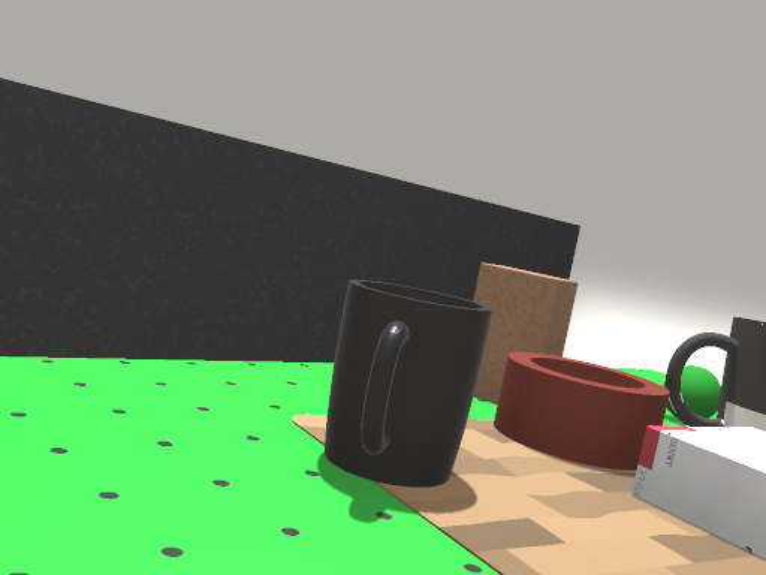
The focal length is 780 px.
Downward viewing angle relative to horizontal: 5 degrees
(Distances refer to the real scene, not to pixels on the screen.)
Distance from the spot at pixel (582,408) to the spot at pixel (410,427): 6 in
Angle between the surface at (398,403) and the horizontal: 88 degrees
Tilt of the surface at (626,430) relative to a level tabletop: 90 degrees
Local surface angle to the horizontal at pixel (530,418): 90 degrees
